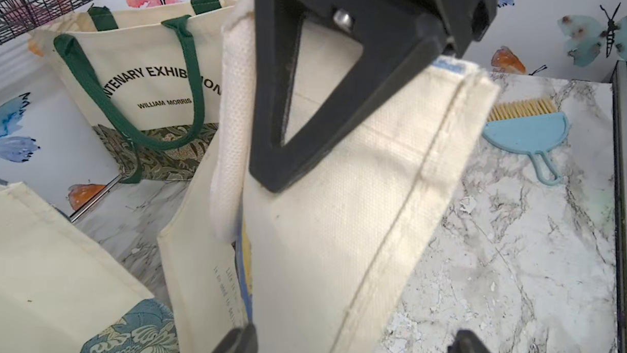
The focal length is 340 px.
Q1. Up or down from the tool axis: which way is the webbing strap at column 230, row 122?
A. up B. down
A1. A. up

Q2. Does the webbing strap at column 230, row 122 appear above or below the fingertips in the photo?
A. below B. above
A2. B. above

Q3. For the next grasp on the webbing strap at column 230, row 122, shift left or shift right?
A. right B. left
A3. B. left

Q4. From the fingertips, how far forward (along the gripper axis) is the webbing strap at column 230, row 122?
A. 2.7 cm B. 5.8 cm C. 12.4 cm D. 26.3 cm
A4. B. 5.8 cm

